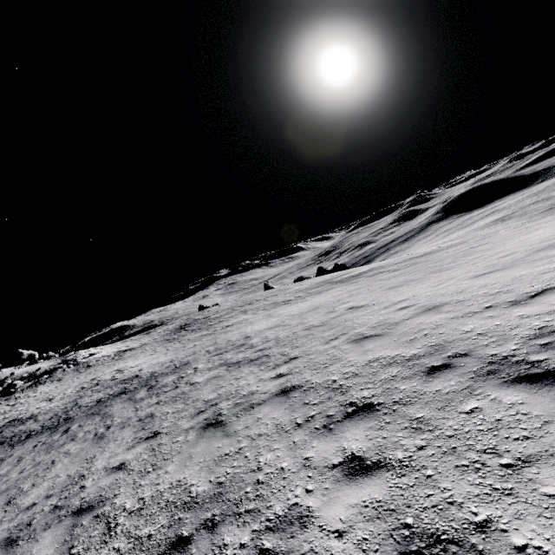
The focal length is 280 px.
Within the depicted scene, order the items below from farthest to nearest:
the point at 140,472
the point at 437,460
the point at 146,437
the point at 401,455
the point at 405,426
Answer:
the point at 146,437 > the point at 140,472 > the point at 405,426 > the point at 401,455 > the point at 437,460

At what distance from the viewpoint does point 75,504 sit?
5.47 m

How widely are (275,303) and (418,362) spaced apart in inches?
808

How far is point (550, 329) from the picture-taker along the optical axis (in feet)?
12.6

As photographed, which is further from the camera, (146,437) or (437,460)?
(146,437)

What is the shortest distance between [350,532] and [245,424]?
130 inches

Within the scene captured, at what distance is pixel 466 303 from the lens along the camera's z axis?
245 inches

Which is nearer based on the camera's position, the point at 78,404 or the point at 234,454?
the point at 234,454

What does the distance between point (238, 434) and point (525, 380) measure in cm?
445

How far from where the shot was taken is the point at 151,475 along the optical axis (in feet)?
17.1

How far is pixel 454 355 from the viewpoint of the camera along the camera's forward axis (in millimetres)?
4332

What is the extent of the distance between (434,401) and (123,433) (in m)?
9.01

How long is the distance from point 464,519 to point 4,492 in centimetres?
1196

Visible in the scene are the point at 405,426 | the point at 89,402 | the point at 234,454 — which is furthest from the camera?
the point at 89,402

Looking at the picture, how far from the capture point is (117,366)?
28141mm

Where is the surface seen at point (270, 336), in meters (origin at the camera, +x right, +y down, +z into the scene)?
(-0.34, 2.76, 12.88)

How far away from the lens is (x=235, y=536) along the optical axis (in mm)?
3010

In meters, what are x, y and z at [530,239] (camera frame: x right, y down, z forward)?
(8.95, -1.34, 9.83)

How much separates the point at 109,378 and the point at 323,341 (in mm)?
21404

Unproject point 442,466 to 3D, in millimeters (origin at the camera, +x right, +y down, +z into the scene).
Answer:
(1552, 1780, 2607)

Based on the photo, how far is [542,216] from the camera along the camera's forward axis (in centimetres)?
5503

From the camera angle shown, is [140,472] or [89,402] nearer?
[140,472]

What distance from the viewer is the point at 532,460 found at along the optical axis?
226 centimetres
